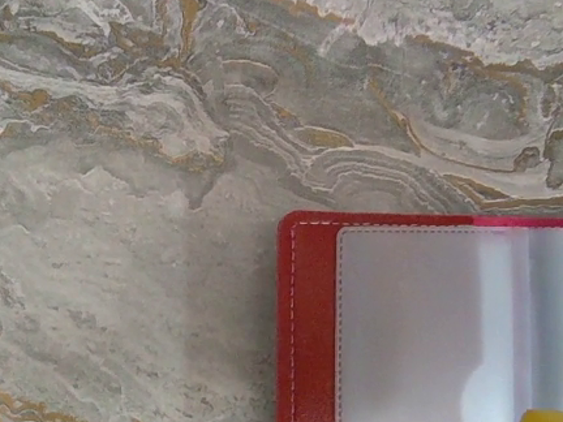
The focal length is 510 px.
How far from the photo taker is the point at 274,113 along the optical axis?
0.492 feet

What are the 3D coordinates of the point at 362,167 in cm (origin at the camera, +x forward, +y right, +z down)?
(15.3, 2.4, -1.3)

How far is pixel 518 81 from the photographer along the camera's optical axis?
166 mm

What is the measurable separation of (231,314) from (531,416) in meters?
0.079

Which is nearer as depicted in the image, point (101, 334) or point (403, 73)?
point (101, 334)

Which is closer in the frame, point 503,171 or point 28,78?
point 28,78

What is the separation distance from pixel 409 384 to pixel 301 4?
4.58 inches

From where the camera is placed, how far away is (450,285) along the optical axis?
0.509ft

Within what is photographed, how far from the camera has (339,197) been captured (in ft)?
0.496

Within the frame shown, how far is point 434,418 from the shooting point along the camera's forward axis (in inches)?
5.93

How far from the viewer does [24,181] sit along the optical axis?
0.442ft

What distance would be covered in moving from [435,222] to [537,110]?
0.050m

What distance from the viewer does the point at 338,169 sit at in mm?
152

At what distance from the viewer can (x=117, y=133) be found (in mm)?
141

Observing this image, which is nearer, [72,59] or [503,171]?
[72,59]

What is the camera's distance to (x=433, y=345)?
0.153 meters

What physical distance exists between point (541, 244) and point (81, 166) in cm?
13.9

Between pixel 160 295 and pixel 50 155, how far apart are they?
49mm

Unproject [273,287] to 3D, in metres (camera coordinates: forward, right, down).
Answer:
(0.145, -0.003, 0.022)

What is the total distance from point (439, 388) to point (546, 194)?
0.226 ft

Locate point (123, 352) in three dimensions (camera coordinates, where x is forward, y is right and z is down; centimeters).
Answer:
(13.6, -4.3, 3.9)
